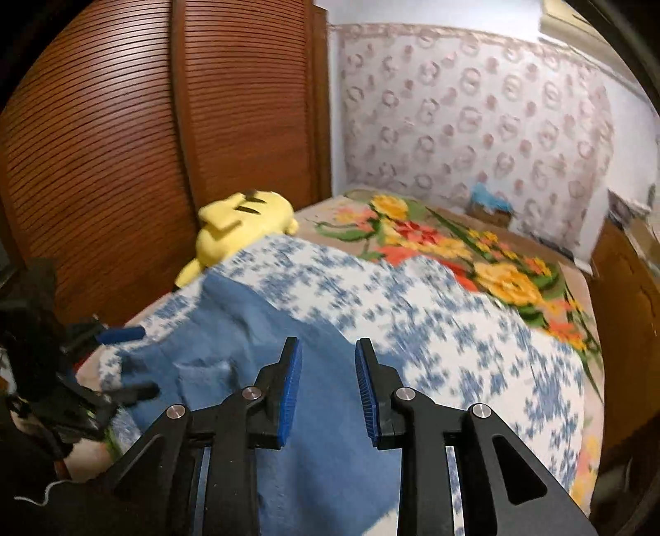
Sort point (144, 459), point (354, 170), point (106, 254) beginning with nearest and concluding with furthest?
1. point (144, 459)
2. point (106, 254)
3. point (354, 170)

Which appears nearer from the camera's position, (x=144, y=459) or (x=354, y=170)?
(x=144, y=459)

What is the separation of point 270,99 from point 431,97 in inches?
52.04

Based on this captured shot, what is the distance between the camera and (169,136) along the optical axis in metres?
0.661

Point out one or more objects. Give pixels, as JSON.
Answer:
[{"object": "pants", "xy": [313, 412]}]

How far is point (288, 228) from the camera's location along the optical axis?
3.193ft

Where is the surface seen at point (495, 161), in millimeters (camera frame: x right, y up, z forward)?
(1260, 933, 1493)

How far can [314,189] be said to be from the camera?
1.412 m

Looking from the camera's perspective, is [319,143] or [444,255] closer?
[444,255]

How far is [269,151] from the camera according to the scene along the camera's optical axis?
1.049m

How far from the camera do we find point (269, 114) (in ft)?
3.113

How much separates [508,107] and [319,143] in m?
1.419

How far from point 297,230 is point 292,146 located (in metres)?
0.481

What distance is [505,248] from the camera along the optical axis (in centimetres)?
107.5

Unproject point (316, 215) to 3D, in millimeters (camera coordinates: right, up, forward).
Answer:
(-45, 324, 1173)

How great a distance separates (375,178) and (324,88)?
1068 mm

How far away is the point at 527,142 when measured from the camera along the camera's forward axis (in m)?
1.244

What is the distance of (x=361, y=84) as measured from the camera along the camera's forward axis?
5.531 feet
